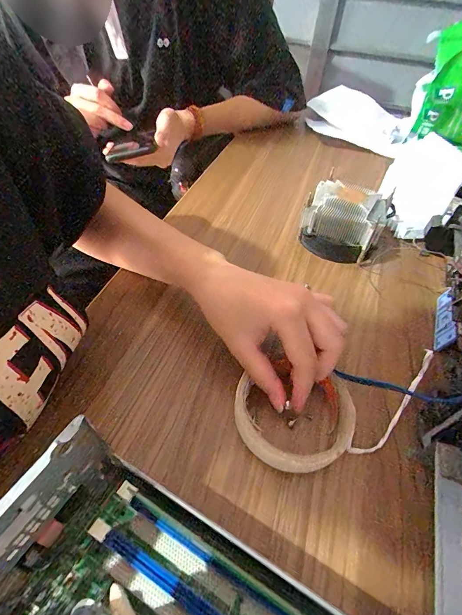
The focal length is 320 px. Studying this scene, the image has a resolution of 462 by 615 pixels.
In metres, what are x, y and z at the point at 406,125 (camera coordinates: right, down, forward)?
(0.323, -0.335, 0.608)

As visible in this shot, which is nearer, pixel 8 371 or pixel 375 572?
pixel 8 371

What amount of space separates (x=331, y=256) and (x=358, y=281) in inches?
1.70

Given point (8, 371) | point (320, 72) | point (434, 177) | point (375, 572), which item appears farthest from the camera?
point (320, 72)

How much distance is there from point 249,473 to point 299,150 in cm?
62.0

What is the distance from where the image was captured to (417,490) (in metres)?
0.216

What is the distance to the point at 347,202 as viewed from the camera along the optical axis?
0.356 m

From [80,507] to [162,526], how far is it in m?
0.051

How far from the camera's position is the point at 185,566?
0.181 meters

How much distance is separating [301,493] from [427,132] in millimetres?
578

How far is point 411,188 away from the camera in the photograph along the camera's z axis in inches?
26.65

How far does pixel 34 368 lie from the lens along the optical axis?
0.178 m

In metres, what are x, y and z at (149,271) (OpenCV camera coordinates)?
(-0.077, -0.033, 0.308)

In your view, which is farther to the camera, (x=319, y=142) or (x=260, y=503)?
(x=319, y=142)

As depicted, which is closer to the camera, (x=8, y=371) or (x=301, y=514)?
(x=8, y=371)

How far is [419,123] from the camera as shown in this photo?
55.8 cm

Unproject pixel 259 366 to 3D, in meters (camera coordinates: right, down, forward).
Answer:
(0.021, 0.045, 0.240)

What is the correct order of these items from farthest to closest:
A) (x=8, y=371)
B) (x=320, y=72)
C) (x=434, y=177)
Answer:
1. (x=320, y=72)
2. (x=434, y=177)
3. (x=8, y=371)

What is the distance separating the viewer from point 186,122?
573mm

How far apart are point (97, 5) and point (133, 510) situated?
706 mm

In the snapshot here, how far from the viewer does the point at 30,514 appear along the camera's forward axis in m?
0.154

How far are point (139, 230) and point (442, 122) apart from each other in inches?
19.89

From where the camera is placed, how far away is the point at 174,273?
28.0cm
